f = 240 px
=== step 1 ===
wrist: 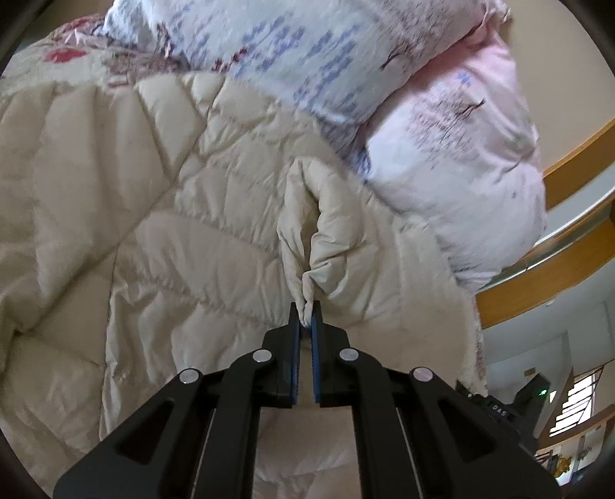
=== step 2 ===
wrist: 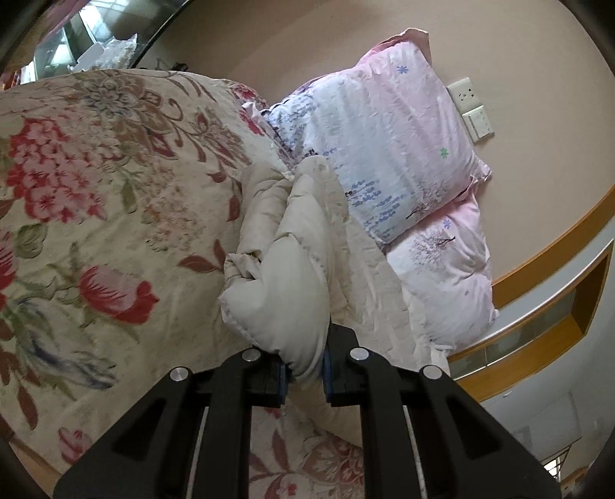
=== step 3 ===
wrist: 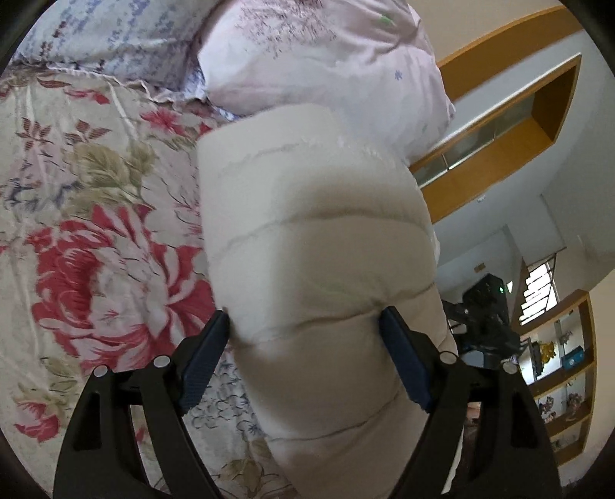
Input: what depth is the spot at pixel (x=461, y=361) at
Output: 66 millimetres
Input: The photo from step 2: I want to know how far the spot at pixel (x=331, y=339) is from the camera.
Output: 92 millimetres
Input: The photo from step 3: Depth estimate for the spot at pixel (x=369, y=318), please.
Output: 104 millimetres
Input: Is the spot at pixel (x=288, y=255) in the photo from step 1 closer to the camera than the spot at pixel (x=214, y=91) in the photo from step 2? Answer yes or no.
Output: yes
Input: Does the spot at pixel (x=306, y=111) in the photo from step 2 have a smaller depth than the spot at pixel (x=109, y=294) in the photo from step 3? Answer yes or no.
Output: no
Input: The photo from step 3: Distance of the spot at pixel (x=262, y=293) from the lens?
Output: 100 millimetres
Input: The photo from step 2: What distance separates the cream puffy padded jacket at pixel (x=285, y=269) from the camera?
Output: 94 millimetres
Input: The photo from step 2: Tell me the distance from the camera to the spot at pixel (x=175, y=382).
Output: 60 millimetres
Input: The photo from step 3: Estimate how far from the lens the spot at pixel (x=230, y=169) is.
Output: 117 millimetres
